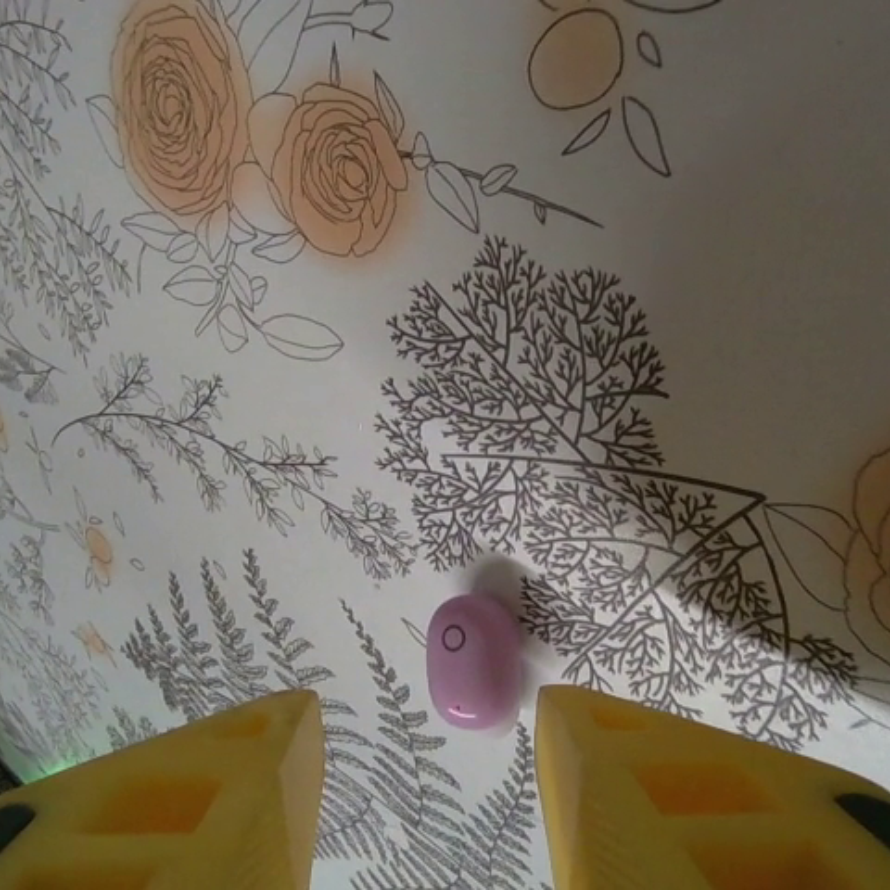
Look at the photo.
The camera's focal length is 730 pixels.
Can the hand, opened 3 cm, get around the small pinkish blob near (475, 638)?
Yes.

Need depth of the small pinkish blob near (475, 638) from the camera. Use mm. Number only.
116

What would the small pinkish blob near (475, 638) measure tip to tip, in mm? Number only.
21

